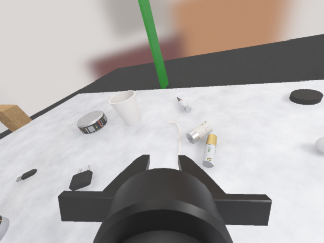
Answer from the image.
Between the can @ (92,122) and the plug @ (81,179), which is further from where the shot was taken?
The farther one is the can.
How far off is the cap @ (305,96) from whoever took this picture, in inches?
About 11.3in.
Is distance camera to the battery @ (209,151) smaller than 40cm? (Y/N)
Y
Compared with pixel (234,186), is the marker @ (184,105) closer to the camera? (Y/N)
N
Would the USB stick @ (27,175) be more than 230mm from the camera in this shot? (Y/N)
Y
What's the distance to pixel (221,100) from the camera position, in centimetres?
Looks like 38.0cm.
